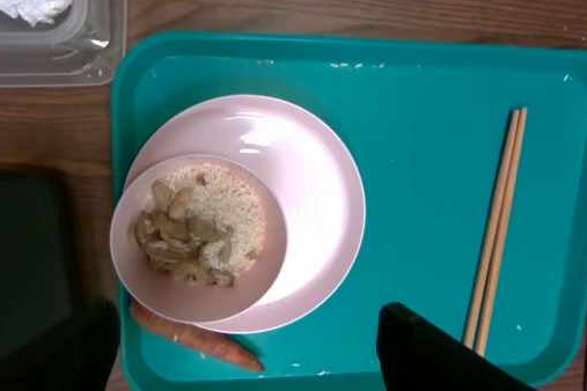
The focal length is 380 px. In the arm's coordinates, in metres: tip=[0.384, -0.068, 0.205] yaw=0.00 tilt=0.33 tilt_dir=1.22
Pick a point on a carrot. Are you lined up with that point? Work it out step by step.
Carrot: at (208, 342)
Spot straight below the gripper: (219, 192)
Gap right in the image ≈ -0.008 m
Gap up in the image ≈ -0.121 m
Image right, in the arm's axes = (cos(yaw), sin(yaw)) = (cos(0.00), sin(0.00)) = (1.000, 0.000)
Image up, in the arm's axes = (-sin(yaw), cos(yaw)) = (0.000, 1.000)
Move = gap right × image right + gap up × image up = -0.008 × (1.000, 0.000) + (-0.121) × (0.000, 1.000) = (-0.008, -0.121) m
New position = tip + move = (0.384, -0.068) + (-0.008, -0.121) = (0.376, -0.189) m
Length of the move = √((-0.008)² + (-0.121)²) = 0.121 m
Lined up (within 0.02 m)? 0.121 ≥ 0.02, so no
